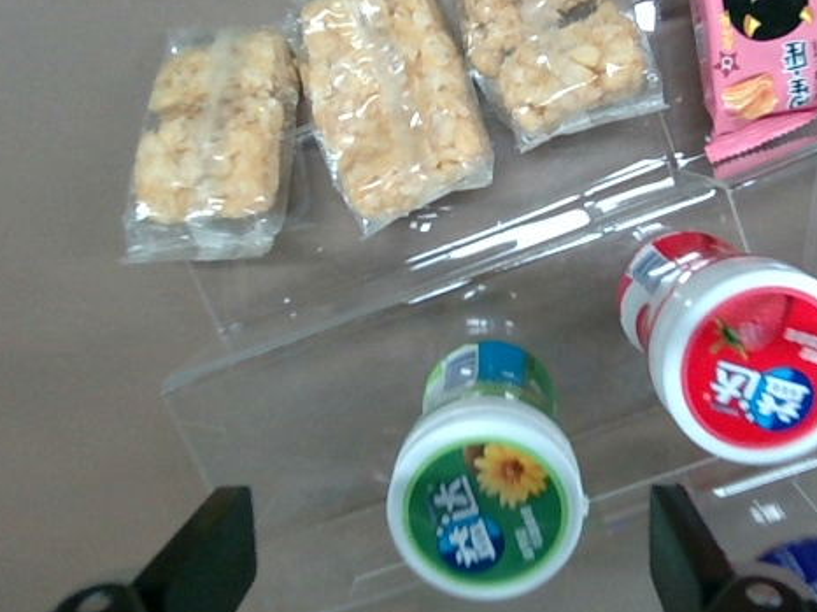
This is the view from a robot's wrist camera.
(1) Picture-wise, does getting the green gum to the red-capped bottle require moving it down or up?
1. down
2. up
Solution: 2. up
(2) Hey, can you tell me whether the red-capped bottle is to the left of the gripper?
1. No
2. Yes
Solution: 1. No
(3) To place the green gum at the red-capped bottle, which direction across the image would it travel, left or right?
1. right
2. left
Solution: 1. right
